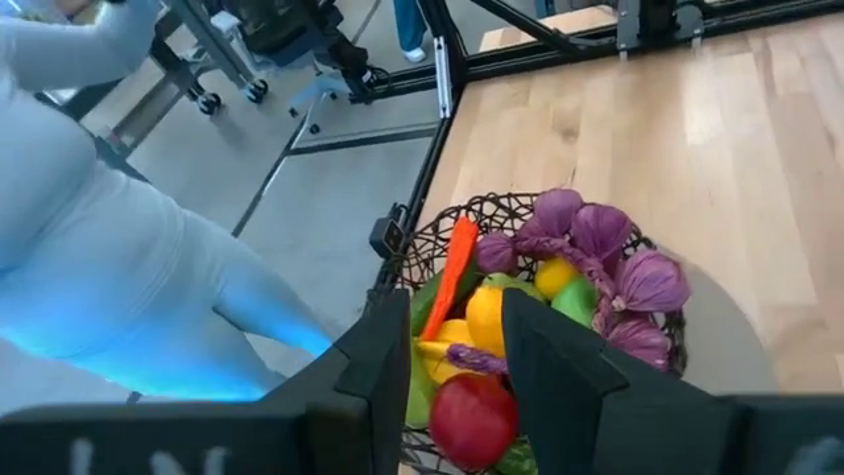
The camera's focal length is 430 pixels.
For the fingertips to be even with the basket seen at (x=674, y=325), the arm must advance 19.0 cm.
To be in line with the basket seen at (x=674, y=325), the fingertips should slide 18.8 cm to the right.
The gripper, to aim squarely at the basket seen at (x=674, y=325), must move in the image down.
